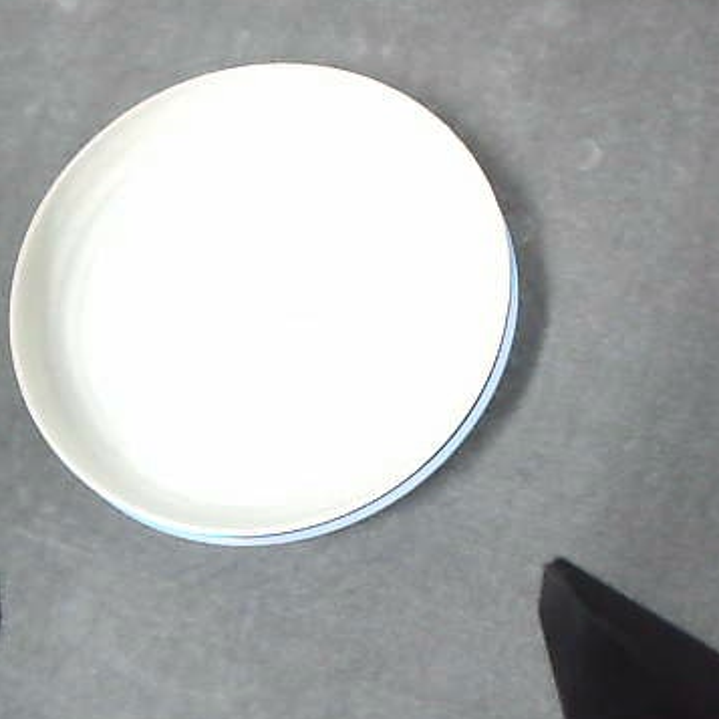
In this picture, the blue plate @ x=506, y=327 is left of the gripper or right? Right.
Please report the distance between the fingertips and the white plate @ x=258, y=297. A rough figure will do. About 27 cm.
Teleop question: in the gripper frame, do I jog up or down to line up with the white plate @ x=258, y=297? Down.
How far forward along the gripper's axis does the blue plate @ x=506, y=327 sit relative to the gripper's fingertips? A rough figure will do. About 21 cm.
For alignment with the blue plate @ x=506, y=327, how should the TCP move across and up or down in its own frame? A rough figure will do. Right 9 cm; down 3 cm.
